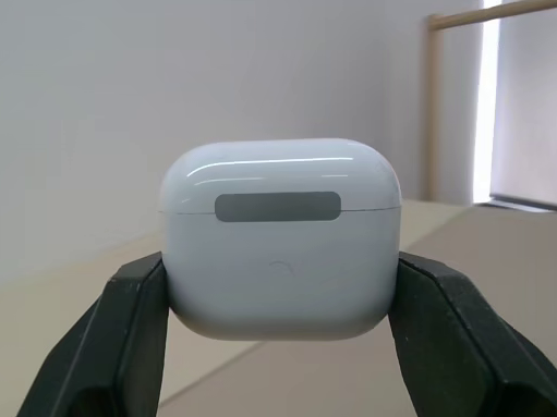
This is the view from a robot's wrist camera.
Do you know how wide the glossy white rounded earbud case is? 1.9 inches, roughly.
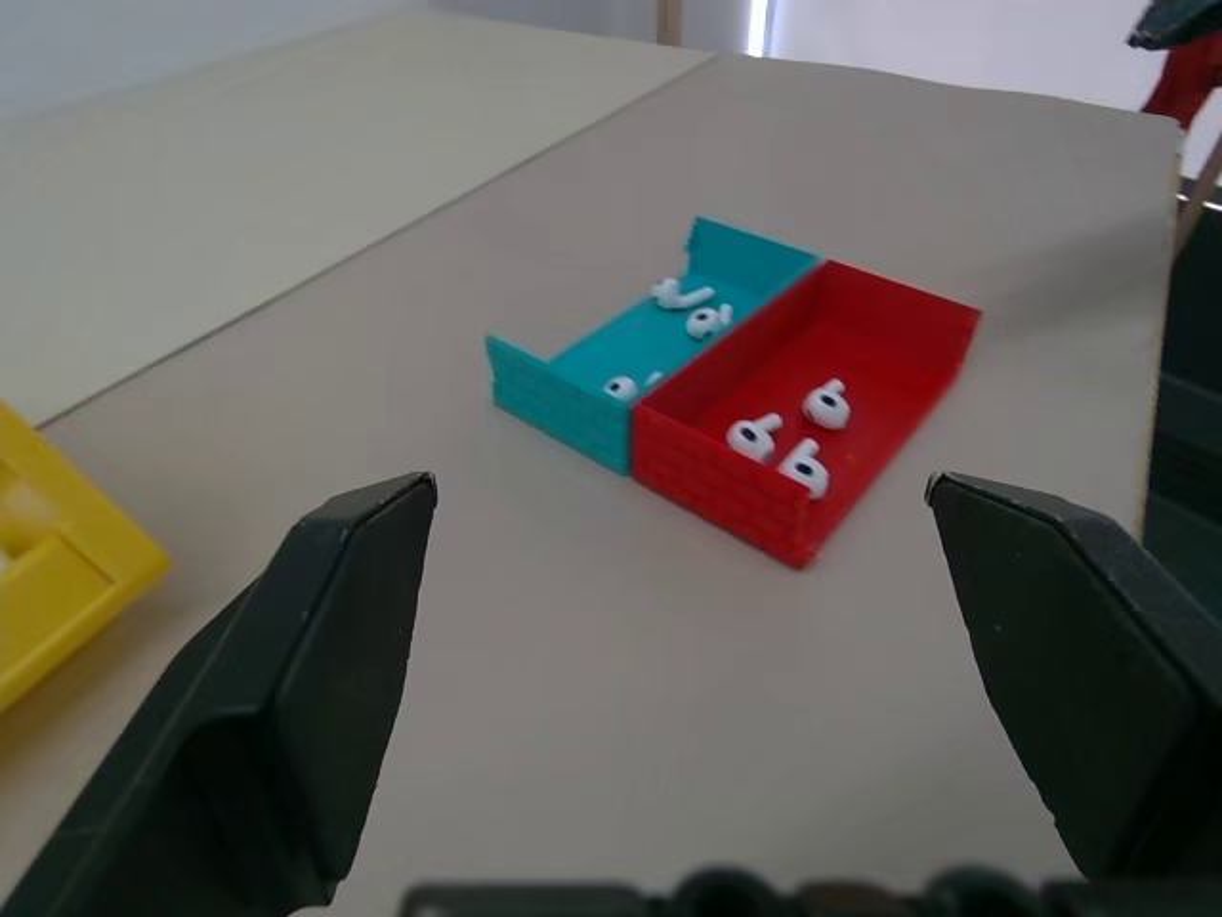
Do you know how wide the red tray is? 3.1 inches, roughly.
